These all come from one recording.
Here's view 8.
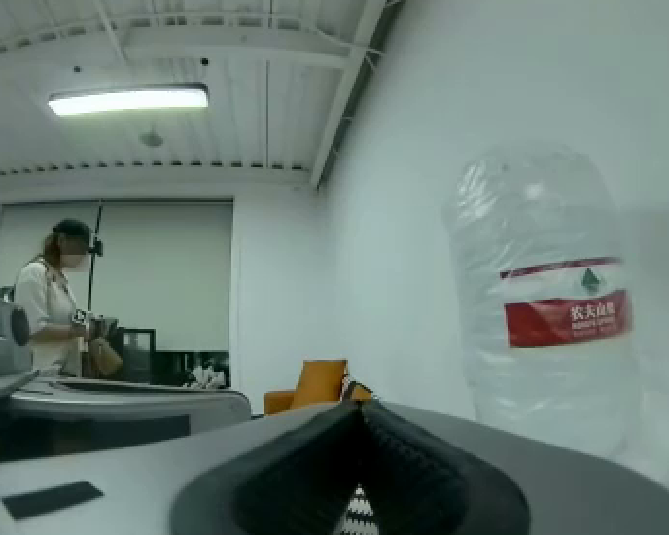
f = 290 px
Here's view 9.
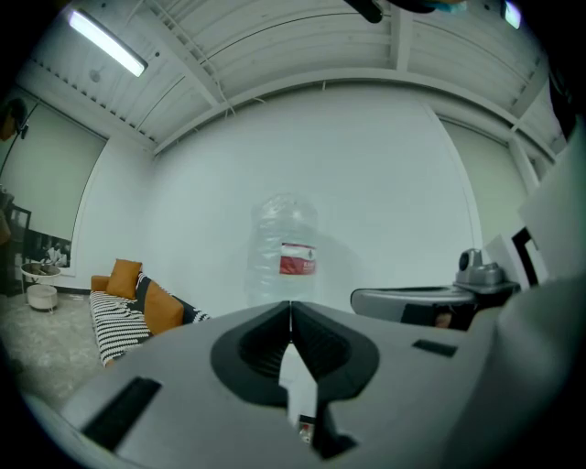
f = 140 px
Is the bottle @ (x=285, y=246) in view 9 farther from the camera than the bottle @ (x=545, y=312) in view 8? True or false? True.
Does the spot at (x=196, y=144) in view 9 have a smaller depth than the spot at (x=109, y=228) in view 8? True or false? True.
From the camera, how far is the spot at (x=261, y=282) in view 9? 0.5 m.
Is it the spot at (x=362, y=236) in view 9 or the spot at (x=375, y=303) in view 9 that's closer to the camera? The spot at (x=375, y=303) in view 9.
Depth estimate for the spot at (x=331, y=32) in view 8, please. 1.6 m.
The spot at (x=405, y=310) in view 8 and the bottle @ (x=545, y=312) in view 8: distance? 1.0 m.
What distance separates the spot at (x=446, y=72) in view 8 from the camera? 0.9 m.
